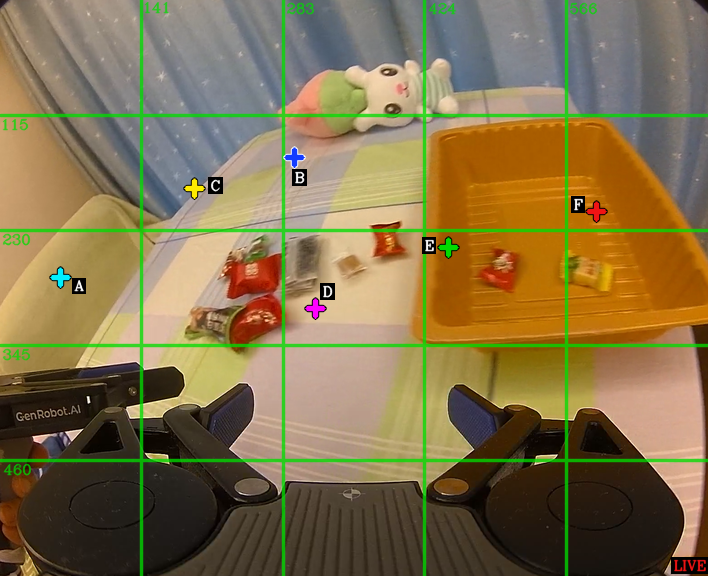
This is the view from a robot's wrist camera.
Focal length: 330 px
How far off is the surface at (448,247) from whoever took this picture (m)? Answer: 0.257 metres
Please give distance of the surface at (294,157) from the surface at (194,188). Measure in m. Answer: 0.781 metres
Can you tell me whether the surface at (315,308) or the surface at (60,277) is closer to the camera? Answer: the surface at (315,308)
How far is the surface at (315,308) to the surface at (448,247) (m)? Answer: 0.144 metres
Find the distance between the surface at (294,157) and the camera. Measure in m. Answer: 0.631 metres
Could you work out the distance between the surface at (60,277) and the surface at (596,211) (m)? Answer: 1.526 metres
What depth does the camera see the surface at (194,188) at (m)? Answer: 1.203 metres
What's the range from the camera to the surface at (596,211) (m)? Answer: 0.280 metres
